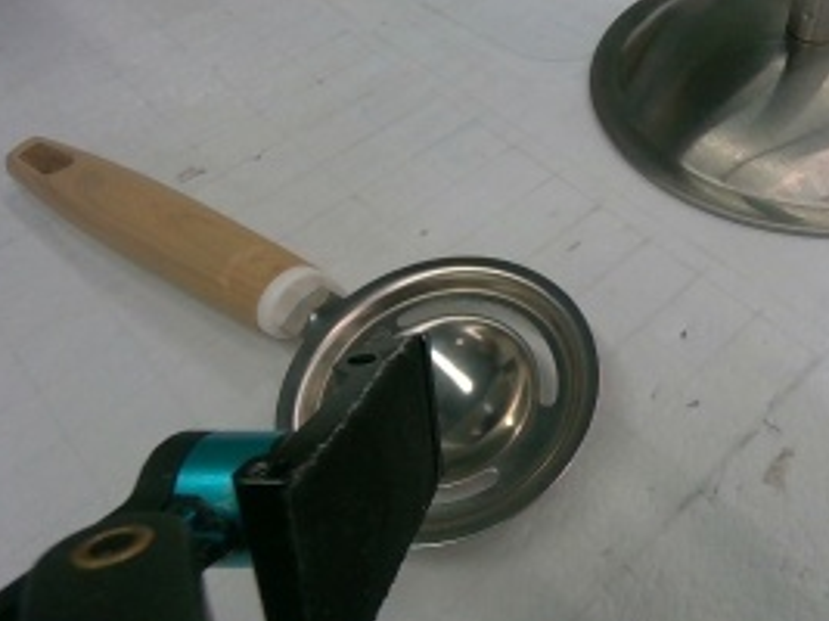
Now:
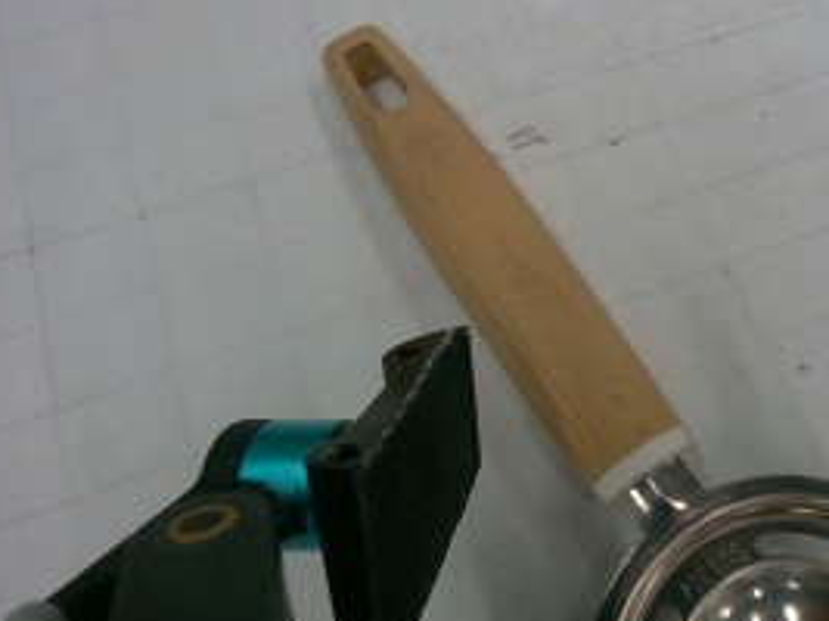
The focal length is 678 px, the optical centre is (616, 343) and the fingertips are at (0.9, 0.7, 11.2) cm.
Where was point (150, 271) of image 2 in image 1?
out of view
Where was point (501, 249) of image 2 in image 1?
[157, 212]
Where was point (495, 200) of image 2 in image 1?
[151, 190]
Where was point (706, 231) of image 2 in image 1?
[336, 181]
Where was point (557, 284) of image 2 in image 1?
[204, 216]
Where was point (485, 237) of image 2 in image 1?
[144, 209]
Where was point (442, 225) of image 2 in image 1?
[112, 216]
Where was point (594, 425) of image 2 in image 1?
[244, 280]
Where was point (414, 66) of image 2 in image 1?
[83, 151]
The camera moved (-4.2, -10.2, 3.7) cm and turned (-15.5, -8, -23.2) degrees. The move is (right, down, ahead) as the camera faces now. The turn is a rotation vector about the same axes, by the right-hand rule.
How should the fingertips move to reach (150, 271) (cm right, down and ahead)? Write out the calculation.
Match in image 1: out of view, so can't triangulate
Estimated depth ≈ 14.7 cm
Right of the camera = (x − centre x) × depth / focal length = (150 − 616) × 14.7 / 678 = -10.1 cm
Down from the camera = (y − centre y) × depth / focal length = (271 − 343) × 14.7 / 678 = -1.6 cm
Offset = (right, down, depth) − fingertips = (-10.1, -1.6, 14.7) − (0.9, 0.7, 11.2) = (-11.0, -2.3, 3.5) cm
Between the fingers? no
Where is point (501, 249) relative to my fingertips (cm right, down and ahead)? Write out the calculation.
Match in image 1: (157, 212)
Lens distortion: small
Corrected for the turn = (157, 212) rotated by (15.5, 8, 23.2) degrees = (362, -139)
Parallax in y = -139 − 249 = -388 px
Pixels from centre = -139 − 343 = -482 px
Depth = (focal length × move down − pixels from centre × move ahead) / parallax = (678 × (-10.2) − (-482) × 3.7) / (-388) = (-6915.6 − (-1783.4)) / (-388) = -5132.2 / (-388) = 13.2 cm
Right of the camera = (x − centre x) × depth / focal length = (501 − 616) × 13.2 / 678 = -2.2 cm
Down from the camera = (y − centre y) × depth / focal length = (249 − 343) × 13.2 / 678 = -1.8 cm
Offset = (right, down, depth) − fingertips = (-2.2, -1.8, 13.2) − (0.9, 0.7, 11.2) = (-3.1, -2.5, 2.0) cm
Between the fingers? no
